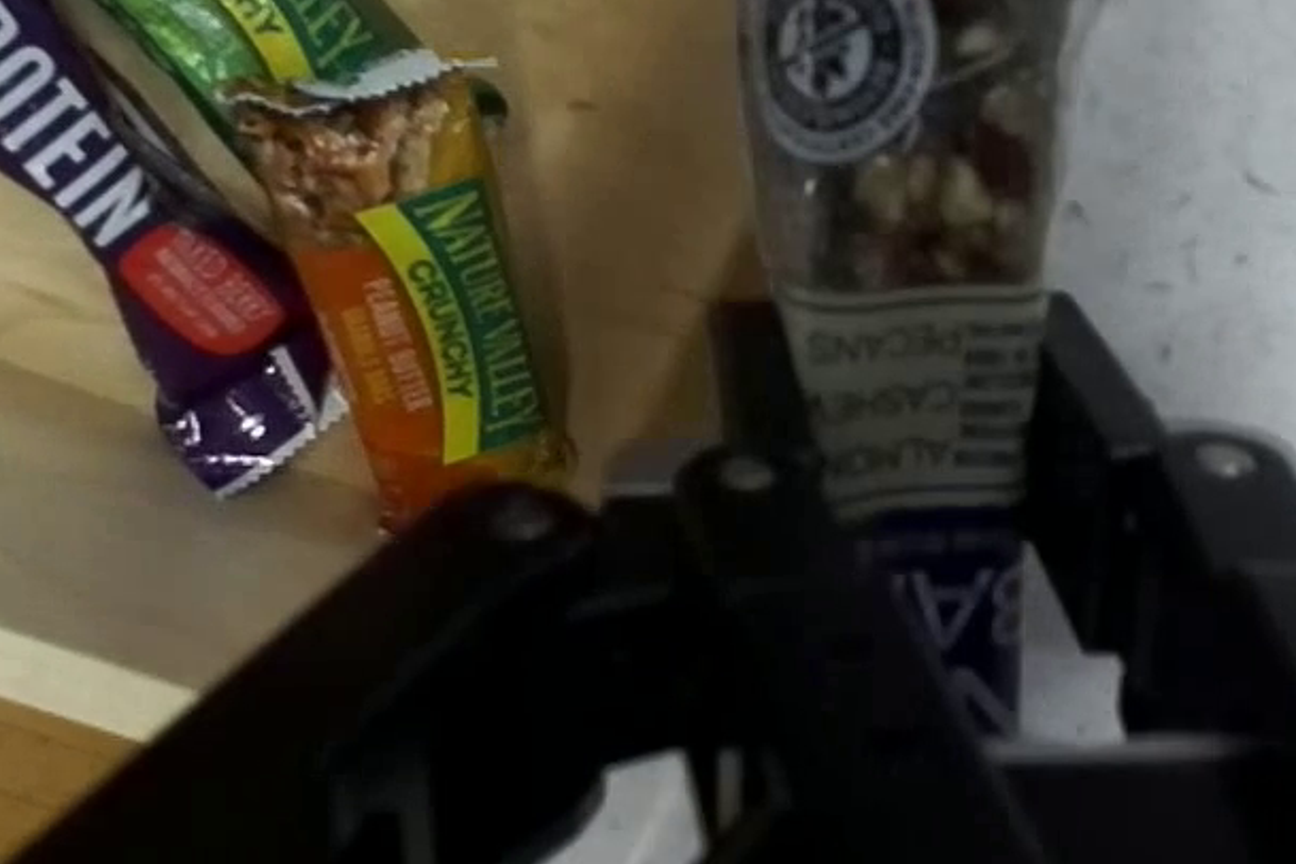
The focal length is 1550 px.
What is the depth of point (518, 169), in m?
0.335
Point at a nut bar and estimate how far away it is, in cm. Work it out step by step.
Location: (369, 147)
Endpoints: (318, 307), (508, 259)
Span in the image = sqrt((508 - 318)**2 + (307 - 259)**2) = 196 px
Actual span ~ 3.7 cm
Depth = focal length * actual span / span in the image = 1550 * 3.7 / 196 = 29.3 cm
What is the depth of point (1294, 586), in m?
0.102
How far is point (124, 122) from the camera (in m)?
0.301
